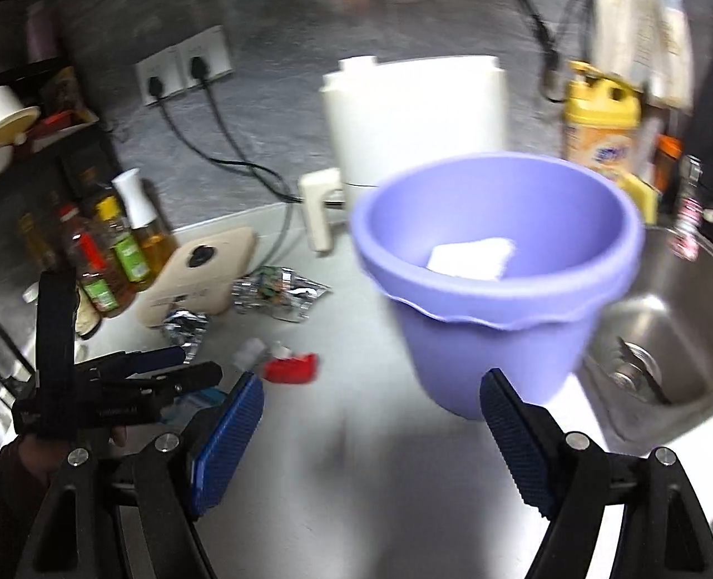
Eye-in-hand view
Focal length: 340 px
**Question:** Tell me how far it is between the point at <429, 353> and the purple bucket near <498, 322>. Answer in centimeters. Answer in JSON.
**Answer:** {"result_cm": 7.8}

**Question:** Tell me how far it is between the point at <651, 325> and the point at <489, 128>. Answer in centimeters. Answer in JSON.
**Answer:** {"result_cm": 47.0}

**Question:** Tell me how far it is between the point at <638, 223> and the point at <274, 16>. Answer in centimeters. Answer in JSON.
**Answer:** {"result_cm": 53.7}

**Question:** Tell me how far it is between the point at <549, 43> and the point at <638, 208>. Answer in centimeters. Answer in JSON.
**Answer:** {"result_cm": 31.6}

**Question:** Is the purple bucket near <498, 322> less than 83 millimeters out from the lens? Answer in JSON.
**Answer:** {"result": false}

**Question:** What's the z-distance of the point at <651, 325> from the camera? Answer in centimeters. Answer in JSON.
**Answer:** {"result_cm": 43.6}

